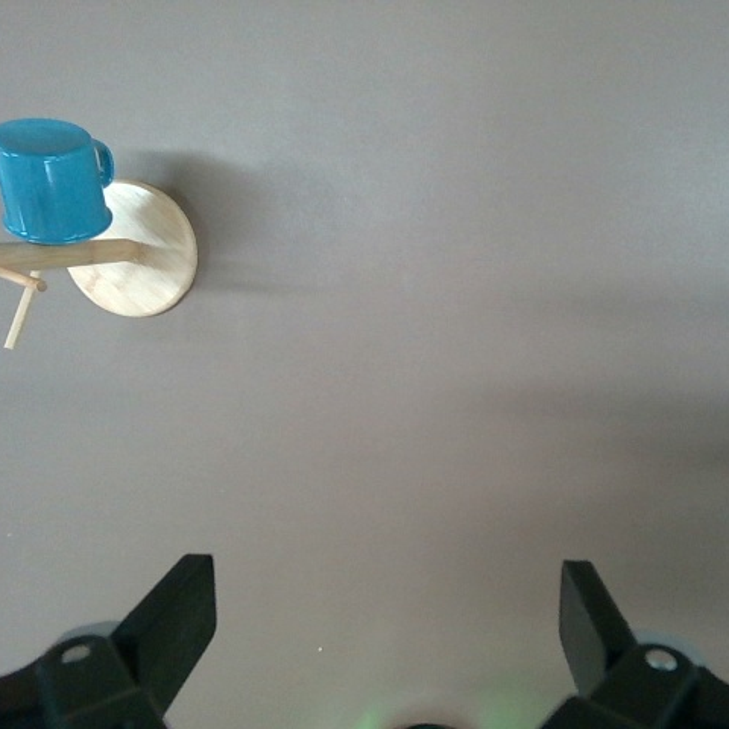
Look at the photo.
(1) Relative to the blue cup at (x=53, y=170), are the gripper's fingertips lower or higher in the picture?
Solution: lower
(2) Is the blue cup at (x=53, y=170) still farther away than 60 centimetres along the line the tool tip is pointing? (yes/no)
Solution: no
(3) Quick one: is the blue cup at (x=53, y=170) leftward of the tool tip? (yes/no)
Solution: yes
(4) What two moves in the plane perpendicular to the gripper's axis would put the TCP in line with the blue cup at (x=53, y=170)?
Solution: left 25.5 centimetres, up 18.2 centimetres
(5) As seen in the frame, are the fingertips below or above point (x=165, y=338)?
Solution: below
